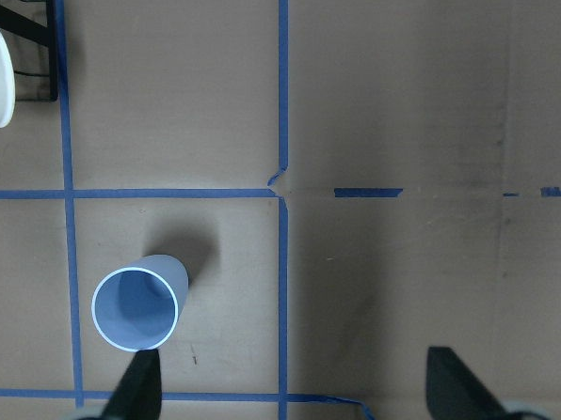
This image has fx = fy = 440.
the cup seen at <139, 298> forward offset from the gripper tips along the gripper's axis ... 31 centimetres.
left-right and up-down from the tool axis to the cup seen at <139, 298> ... Left 15 centimetres and down 9 centimetres.
